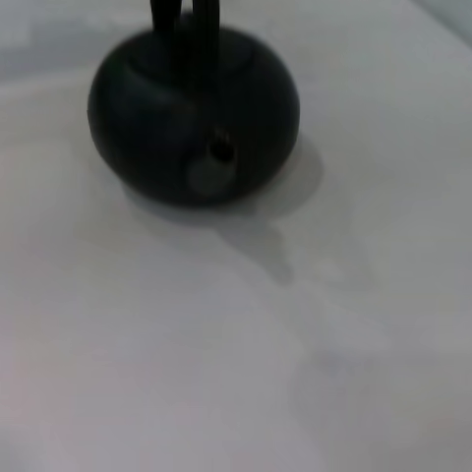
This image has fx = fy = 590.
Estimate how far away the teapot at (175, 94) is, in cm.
34.1
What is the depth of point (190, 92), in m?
0.319
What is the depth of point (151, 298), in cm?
32.7
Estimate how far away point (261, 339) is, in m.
0.308
